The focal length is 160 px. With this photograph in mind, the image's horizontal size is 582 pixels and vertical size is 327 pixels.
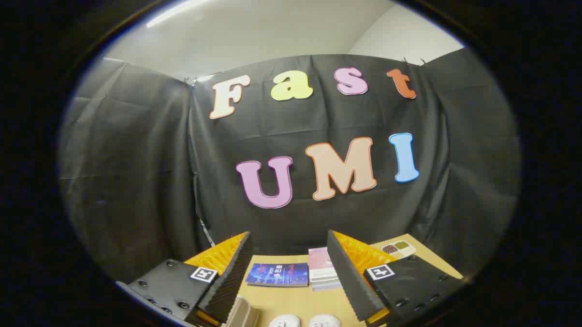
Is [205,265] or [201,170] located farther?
[201,170]

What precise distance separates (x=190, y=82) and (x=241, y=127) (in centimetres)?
81.1

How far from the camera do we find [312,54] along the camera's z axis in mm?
924

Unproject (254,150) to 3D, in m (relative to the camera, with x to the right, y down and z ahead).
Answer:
(-0.214, -0.087, 0.927)

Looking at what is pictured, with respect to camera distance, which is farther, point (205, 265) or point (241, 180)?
point (241, 180)

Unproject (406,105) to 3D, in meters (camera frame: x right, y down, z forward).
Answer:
(0.802, -0.483, 0.821)

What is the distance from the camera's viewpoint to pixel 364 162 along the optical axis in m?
0.837

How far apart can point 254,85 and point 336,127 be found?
63.8 centimetres

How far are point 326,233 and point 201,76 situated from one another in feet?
5.551

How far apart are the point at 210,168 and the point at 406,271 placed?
1.082m

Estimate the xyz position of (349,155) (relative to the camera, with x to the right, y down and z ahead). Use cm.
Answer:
(33.0, -5.3, 85.0)

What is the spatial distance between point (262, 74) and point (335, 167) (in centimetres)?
88.5

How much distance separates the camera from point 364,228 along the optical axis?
31.92 inches

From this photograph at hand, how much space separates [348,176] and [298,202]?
0.336m

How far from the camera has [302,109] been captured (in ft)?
2.943

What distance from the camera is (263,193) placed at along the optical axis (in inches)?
36.00

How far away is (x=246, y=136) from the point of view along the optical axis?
0.936m

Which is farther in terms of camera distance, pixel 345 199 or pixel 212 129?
pixel 212 129

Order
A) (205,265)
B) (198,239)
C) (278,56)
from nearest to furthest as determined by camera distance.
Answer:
(205,265) < (198,239) < (278,56)

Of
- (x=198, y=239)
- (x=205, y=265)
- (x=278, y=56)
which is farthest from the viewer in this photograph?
(x=278, y=56)

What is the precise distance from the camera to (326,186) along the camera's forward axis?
86.1 cm

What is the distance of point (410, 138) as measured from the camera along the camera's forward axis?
2.642 feet

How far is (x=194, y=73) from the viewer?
3.127ft
